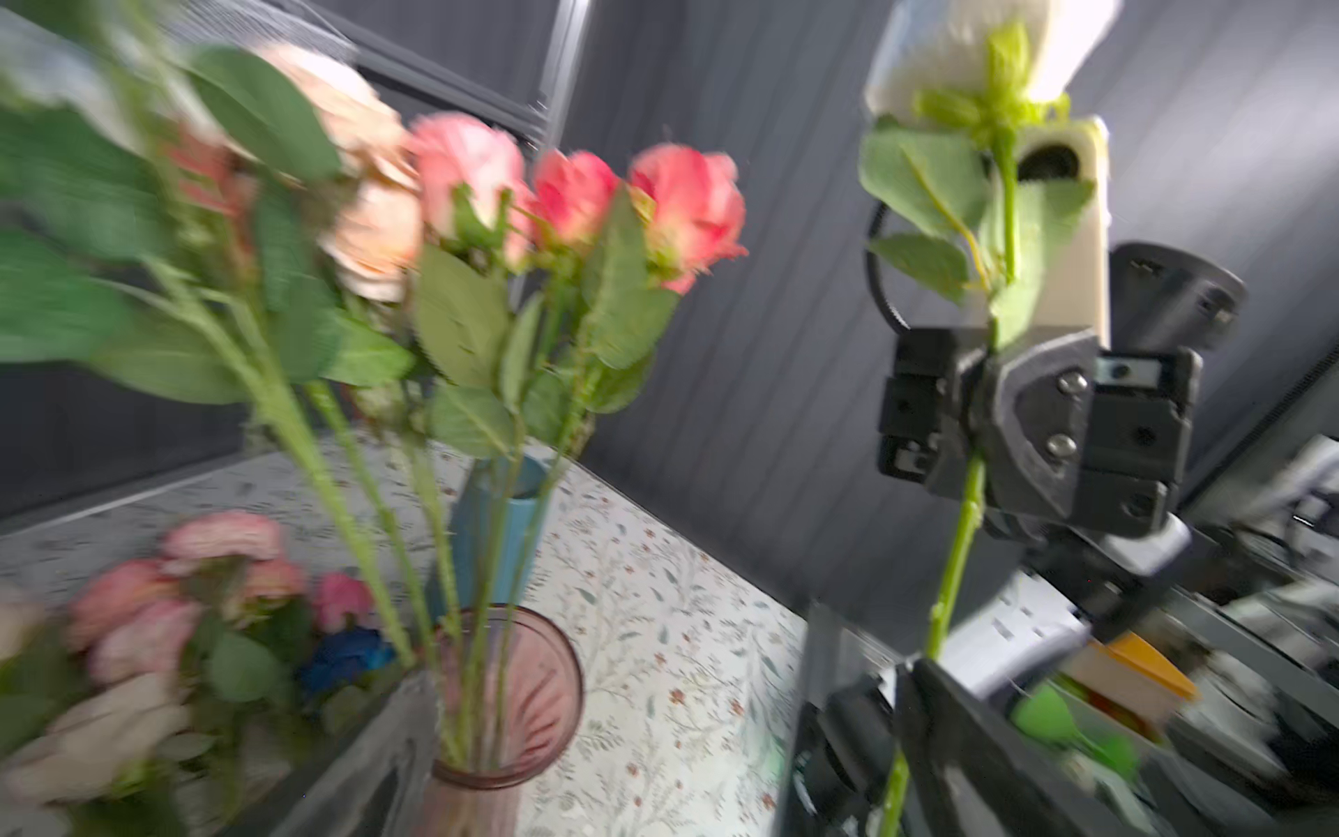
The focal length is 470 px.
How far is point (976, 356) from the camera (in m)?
0.134
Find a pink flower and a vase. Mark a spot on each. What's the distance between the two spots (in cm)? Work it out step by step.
Pink flower: at (690, 199), depth ≈ 24.5 cm
Vase: at (541, 730), depth ≈ 27.0 cm
Gap in the image plane ≈ 28.9 cm
Depth gap = 27.0 - 24.5 = 2.5 cm
Straight-line distance = √(gap in the image plane² + depth gap²) = √(28.9² + 2.5²) = 29.0 cm
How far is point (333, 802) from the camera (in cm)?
6.5
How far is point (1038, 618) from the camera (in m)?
0.425
